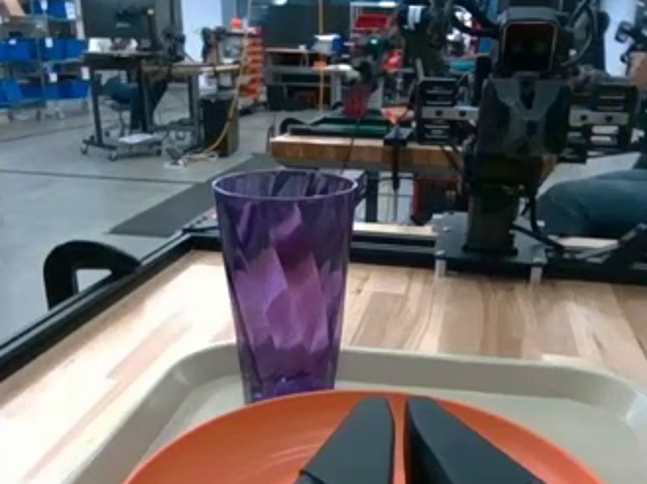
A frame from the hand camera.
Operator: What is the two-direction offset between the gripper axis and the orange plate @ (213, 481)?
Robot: 0.084 m to the left / 0.136 m down.
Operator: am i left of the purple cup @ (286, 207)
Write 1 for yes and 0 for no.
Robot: 0
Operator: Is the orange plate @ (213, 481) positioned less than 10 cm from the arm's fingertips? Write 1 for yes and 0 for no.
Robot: 0
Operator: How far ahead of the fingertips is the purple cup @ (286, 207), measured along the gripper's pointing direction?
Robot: About 0.262 m.
